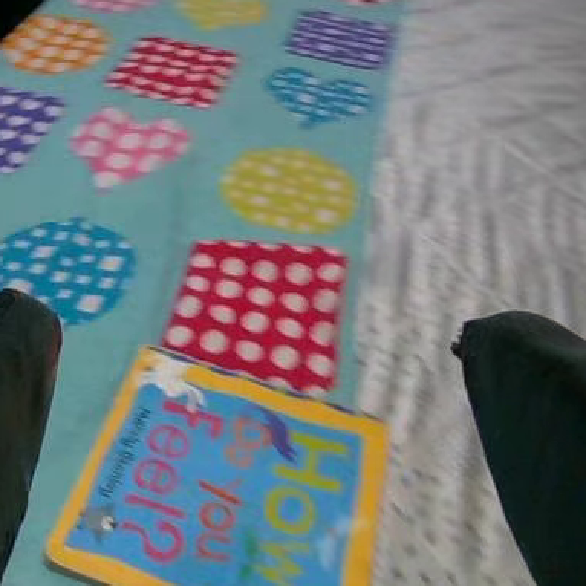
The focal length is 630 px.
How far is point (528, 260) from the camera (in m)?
0.577
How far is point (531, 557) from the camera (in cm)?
8.3
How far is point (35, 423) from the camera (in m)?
0.092
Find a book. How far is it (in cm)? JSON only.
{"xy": [222, 505], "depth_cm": 39.0}
